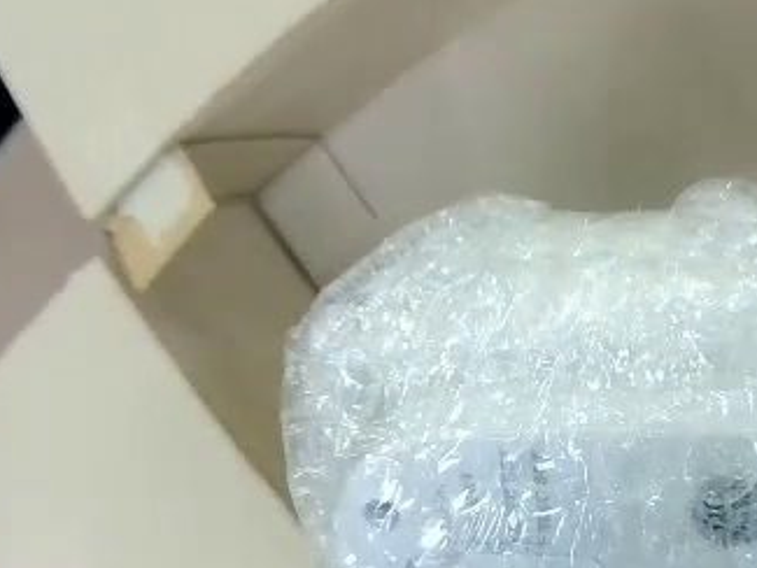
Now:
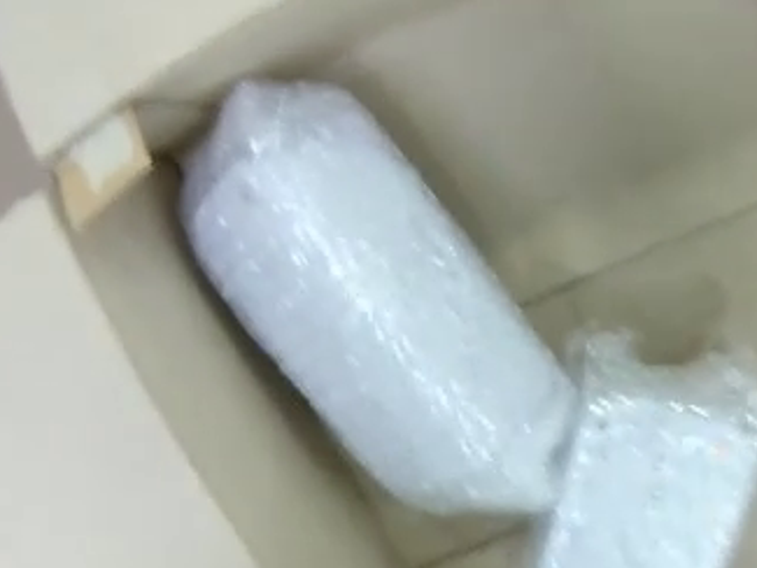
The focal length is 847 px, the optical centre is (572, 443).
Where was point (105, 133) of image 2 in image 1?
[158, 180]
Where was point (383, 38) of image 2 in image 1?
[457, 37]
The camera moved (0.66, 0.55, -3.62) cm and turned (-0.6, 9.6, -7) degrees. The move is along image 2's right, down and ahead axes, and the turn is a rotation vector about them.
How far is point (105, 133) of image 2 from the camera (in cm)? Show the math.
In image 1: (158, 180)
Lens distortion: too large to triangulate
Depth ≈ 21.3 cm
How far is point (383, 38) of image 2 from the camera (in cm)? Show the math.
In image 1: (457, 37)
Lens distortion: too large to triangulate
Depth ≈ 29.9 cm
